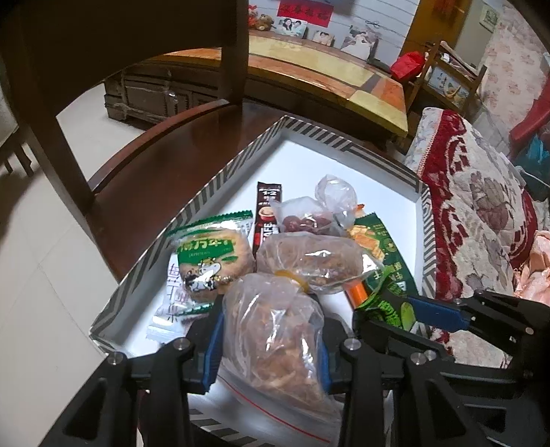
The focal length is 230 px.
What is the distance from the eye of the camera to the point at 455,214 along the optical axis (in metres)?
0.325

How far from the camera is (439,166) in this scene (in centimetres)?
41.1

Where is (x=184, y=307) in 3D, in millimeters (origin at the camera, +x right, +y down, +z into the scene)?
(-60, 55, 134)

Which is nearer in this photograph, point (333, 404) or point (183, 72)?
point (333, 404)

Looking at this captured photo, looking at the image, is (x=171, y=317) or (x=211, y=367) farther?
(x=171, y=317)

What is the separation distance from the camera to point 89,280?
0.507 m

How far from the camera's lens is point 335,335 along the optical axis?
80mm

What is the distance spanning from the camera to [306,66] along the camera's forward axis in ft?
1.947

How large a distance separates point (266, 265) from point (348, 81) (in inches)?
27.37

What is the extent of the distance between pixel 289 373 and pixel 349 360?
0.074ft

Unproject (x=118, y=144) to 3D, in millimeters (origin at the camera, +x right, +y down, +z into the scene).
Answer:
(-760, -411, 881)

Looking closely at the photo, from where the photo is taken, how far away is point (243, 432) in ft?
0.309

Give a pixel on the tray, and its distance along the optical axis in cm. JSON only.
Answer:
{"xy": [231, 172], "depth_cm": 21.7}

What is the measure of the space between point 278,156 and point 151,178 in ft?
0.517

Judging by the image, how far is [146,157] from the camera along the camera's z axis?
0.830 feet

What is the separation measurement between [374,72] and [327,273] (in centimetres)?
122.0

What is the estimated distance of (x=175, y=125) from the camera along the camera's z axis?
0.303m

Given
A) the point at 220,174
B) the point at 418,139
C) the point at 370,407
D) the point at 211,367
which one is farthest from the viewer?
the point at 418,139

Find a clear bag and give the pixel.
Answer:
[274, 339]
